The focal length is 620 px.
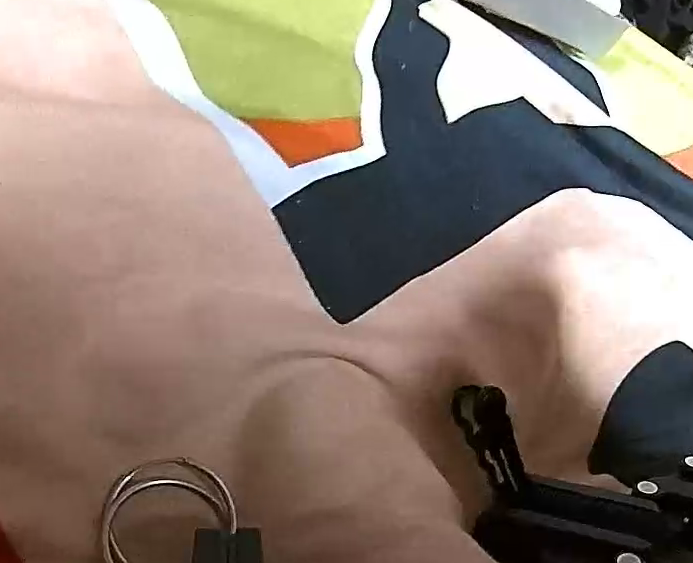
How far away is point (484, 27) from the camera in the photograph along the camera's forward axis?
0.935ft

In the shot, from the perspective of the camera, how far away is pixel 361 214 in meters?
0.181

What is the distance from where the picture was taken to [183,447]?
121 millimetres

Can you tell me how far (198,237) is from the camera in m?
0.144

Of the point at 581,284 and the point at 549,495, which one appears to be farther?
the point at 581,284

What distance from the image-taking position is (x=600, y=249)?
255 mm

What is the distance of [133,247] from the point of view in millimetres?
133

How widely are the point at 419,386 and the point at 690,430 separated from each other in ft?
0.474

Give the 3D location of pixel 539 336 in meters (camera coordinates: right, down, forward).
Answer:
(0.069, 0.017, 0.209)

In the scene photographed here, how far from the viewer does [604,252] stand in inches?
10.05

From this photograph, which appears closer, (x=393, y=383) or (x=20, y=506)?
(x=20, y=506)

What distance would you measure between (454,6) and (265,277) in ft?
0.650

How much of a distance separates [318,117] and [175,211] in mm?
67

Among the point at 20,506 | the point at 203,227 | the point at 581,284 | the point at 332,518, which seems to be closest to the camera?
the point at 20,506

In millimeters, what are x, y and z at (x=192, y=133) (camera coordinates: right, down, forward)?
(-38, -39, 154)

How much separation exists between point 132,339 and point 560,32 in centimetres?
31.0

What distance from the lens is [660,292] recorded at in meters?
0.262

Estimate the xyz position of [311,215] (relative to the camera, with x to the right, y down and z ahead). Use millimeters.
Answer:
(-9, -18, 168)

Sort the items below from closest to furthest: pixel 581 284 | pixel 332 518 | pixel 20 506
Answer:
pixel 20 506, pixel 332 518, pixel 581 284

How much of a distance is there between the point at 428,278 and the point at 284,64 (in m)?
0.080

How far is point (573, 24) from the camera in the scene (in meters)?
0.319

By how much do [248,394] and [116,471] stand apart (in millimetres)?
35

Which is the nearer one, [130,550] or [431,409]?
[130,550]
